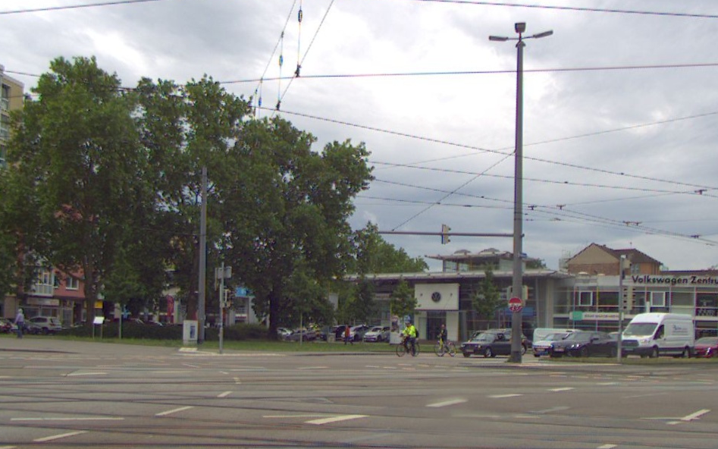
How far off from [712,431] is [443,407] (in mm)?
3671

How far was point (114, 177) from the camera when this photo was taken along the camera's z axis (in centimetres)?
4898

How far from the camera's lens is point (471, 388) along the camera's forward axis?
51.5 ft

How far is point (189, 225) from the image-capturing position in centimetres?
5298

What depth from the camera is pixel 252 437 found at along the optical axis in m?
8.20

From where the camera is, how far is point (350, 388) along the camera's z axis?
14849 mm

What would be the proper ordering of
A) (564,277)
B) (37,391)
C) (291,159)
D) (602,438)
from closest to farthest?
(602,438) < (37,391) < (291,159) < (564,277)

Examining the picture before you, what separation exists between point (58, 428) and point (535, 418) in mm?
6677

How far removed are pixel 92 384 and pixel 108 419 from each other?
202 inches

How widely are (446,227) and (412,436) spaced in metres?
27.4

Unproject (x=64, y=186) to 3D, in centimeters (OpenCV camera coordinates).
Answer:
(-2157, -276, 5317)

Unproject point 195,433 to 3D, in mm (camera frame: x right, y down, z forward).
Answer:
(-1878, 2304, 8260)

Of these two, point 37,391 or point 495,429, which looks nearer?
point 495,429

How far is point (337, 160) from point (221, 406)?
5459 centimetres

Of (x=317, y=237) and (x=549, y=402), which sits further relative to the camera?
(x=317, y=237)

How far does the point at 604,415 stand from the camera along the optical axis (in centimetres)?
1196

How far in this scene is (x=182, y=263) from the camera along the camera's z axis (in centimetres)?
6007

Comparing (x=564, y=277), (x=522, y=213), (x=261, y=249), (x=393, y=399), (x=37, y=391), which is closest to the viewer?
(x=37, y=391)

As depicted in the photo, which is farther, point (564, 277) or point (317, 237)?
point (564, 277)

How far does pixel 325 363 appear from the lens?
23.4 metres

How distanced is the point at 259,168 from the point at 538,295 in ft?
126

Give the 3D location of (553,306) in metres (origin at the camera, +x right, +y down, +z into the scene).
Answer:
(20.40, 8.43, 82.05)

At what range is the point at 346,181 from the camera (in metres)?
69.0
